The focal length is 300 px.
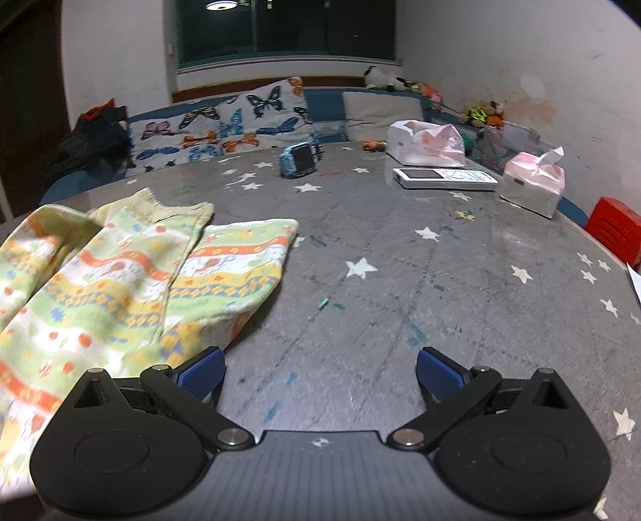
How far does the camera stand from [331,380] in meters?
0.150

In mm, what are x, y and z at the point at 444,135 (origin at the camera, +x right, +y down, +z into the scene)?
(197, -226, 410)

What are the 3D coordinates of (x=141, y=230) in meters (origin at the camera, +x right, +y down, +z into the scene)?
(-0.176, -0.046, 0.251)

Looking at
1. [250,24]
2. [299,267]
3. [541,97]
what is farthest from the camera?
[250,24]

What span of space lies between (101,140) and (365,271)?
1.733 m

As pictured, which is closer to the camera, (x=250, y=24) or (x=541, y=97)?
(x=541, y=97)

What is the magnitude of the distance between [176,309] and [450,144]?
45.4 centimetres

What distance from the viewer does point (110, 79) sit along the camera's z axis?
4.198 feet

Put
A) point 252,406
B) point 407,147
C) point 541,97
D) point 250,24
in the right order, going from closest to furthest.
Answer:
point 252,406
point 407,147
point 541,97
point 250,24

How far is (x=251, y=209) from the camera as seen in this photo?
0.305 m

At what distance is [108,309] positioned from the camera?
159 millimetres

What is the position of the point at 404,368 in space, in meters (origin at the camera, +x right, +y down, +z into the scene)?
(0.046, 0.050, 0.154)

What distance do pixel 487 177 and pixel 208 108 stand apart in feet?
5.653

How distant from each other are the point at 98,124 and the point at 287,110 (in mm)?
1195

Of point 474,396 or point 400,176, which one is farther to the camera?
point 400,176

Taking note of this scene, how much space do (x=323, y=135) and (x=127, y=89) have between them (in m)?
1.428

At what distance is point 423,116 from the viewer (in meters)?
1.917

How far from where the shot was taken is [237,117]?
5.184 feet

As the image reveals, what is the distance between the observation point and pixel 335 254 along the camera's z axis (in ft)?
0.782

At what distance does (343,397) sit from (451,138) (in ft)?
1.466

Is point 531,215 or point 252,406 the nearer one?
point 252,406

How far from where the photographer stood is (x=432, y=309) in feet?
0.619

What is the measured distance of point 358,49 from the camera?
2244 mm
